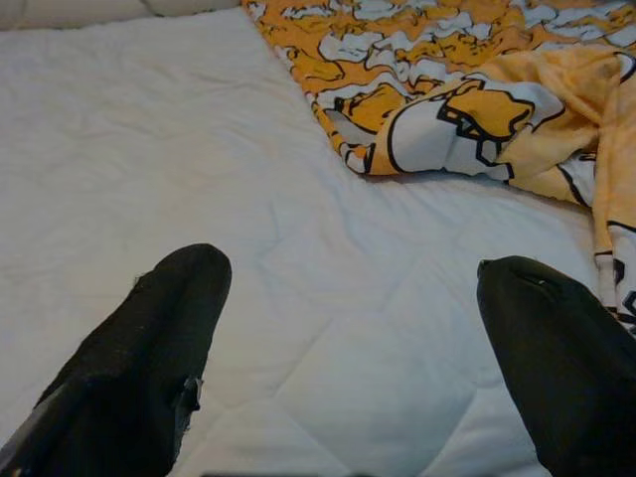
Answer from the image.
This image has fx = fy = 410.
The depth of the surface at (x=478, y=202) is 17 inches.
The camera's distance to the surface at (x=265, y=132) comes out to 22 inches.
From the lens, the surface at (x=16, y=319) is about 13 inches away.
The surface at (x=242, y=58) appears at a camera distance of 30 inches.
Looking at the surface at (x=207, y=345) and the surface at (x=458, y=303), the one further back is the surface at (x=458, y=303).
